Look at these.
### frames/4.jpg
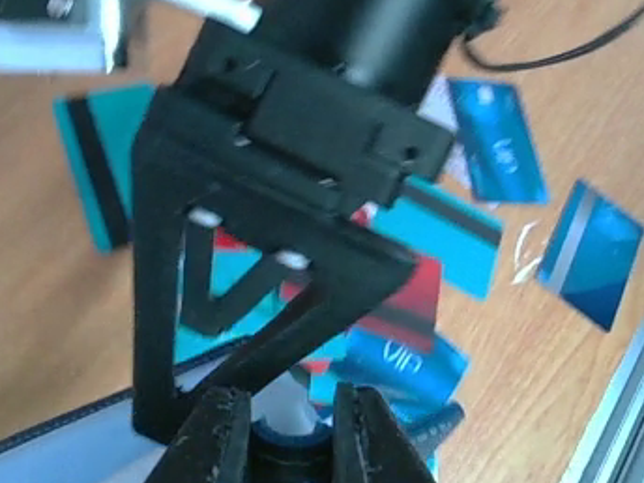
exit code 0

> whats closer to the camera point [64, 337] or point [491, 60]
The nearer one is point [64, 337].
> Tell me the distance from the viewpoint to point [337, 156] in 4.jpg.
Estimated at 15.9cm.
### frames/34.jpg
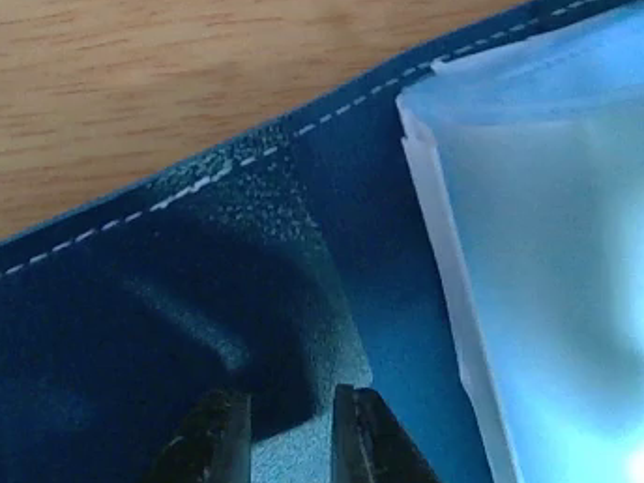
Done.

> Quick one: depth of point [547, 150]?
I'd say 8.5cm.
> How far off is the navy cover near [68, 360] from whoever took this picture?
Roughly 9.9cm.
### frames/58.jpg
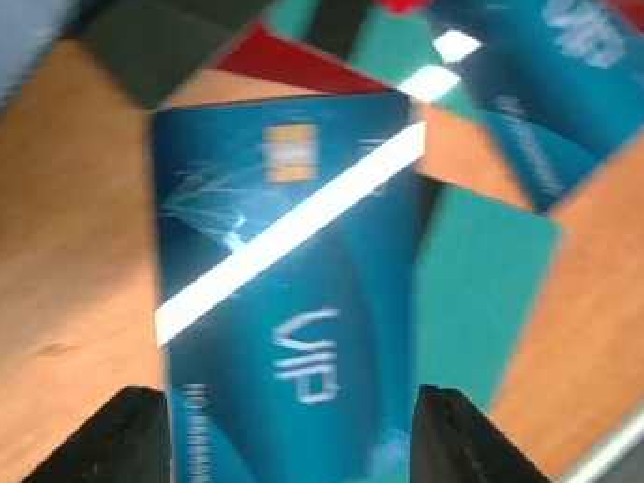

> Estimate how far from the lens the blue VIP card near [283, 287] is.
The depth is 14.6cm.
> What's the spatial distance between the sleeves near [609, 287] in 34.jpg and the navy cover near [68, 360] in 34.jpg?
Best guess: 6.9cm.
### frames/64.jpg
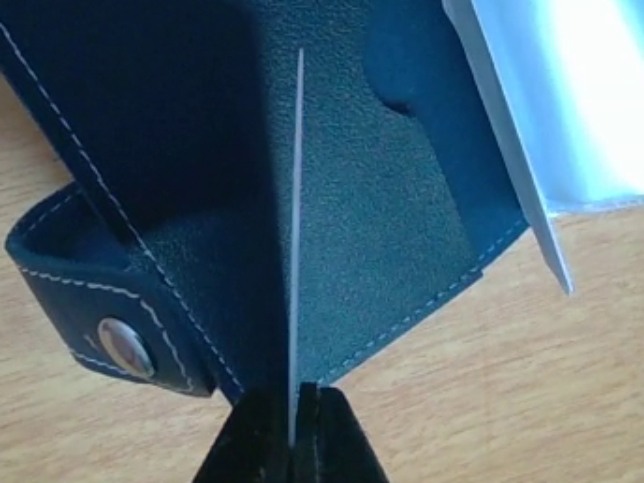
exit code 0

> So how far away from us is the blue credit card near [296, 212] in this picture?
Roughly 12.9cm from the viewpoint.
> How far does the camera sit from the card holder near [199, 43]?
Estimated at 11.4cm.
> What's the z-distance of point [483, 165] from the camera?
14.9cm, roughly.
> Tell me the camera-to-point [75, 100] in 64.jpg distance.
Approximately 10.9cm.
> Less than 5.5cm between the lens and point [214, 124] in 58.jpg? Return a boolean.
false
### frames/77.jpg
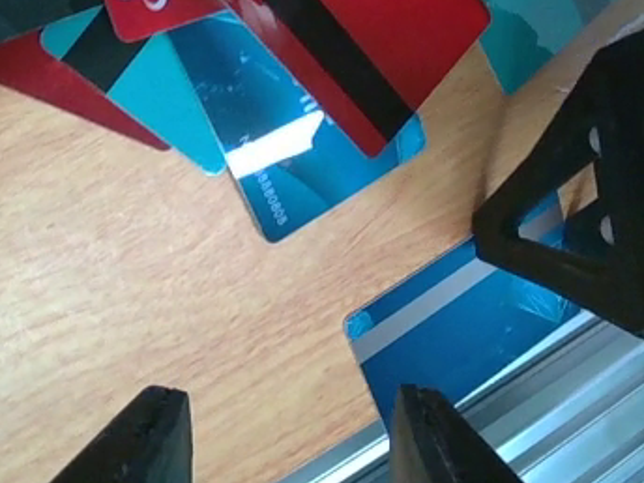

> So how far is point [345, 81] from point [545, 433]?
It comes to 16.4cm.
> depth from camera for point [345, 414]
The camera is 23.1cm from point [345, 414].
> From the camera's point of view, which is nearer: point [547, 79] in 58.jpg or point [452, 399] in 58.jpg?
That's point [452, 399] in 58.jpg.
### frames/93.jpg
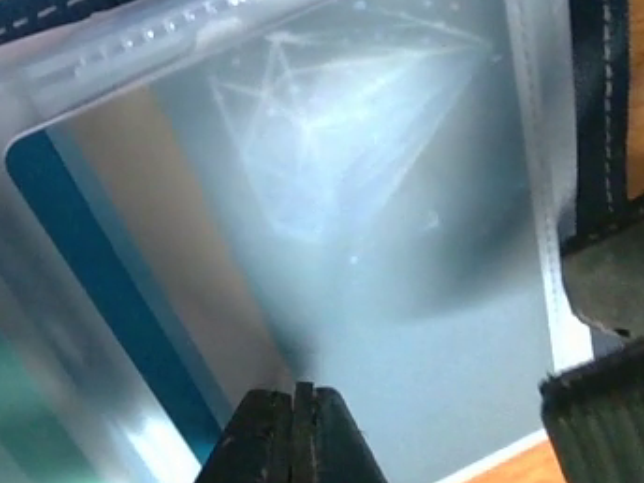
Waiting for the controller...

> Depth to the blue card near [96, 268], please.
Somewhere near 8.1cm.
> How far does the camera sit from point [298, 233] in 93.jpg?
Looks like 8.9cm.
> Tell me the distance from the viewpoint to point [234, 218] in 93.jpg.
Its depth is about 8.4cm.
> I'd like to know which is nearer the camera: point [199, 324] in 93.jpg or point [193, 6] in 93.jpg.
Point [193, 6] in 93.jpg is nearer.
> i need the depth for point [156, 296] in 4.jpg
17.5cm from the camera.
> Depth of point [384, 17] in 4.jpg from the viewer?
Somewhere near 17.7cm.
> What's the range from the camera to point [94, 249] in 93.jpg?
Approximately 7.9cm.
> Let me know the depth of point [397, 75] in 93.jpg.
Roughly 8.1cm from the viewpoint.
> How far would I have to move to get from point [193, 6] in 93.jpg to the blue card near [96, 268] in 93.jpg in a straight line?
I'd say 3.1cm.
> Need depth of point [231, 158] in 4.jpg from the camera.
Around 15.7cm.
